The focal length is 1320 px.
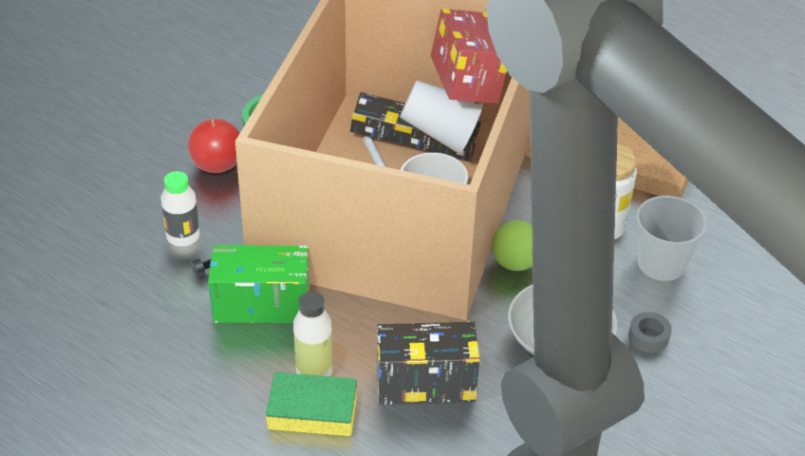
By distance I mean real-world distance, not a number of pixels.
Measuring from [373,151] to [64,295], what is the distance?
48.3 cm

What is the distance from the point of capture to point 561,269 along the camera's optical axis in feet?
4.00

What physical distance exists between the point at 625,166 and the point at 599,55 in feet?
2.27

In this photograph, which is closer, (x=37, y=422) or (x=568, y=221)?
(x=568, y=221)

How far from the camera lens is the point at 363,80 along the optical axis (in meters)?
1.98

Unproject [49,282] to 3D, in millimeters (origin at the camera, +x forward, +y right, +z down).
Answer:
(1720, -459, 71)

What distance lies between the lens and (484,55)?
1724mm

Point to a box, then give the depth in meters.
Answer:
(427, 362), 1.537 meters

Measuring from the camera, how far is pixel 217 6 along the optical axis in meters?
2.18

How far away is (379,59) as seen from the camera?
1.95 metres

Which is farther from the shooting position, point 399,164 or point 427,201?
point 399,164

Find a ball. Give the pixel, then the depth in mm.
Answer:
(514, 245), 1709 mm

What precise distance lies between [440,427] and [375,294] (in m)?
0.22

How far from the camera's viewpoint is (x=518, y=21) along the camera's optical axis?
1.08 metres

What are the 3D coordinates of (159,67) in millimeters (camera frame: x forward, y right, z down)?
(2057, -379, -249)

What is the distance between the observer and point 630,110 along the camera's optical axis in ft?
3.38

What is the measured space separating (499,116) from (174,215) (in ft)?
1.47

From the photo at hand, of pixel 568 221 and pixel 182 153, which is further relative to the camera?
pixel 182 153

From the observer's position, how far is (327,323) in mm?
1553
